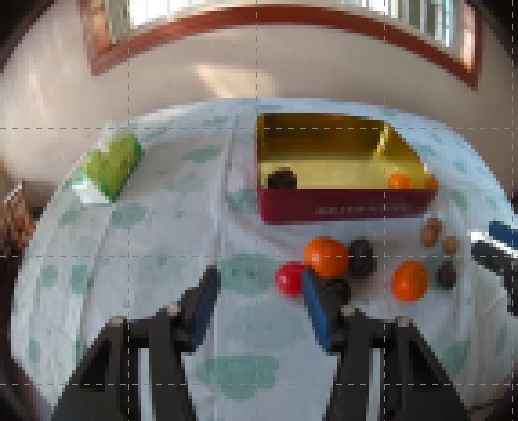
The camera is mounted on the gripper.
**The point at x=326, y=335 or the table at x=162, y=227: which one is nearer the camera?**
the point at x=326, y=335

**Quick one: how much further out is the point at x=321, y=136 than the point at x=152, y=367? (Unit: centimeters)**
27.0cm

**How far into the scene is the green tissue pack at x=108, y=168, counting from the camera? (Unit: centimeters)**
24.1cm

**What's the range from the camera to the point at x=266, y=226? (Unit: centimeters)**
21.6cm

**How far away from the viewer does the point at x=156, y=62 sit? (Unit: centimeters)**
43.3cm

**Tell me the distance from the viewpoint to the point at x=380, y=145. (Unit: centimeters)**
30.4cm

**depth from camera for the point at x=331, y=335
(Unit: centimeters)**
6.4cm

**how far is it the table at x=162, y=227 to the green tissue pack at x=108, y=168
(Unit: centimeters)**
15.1cm

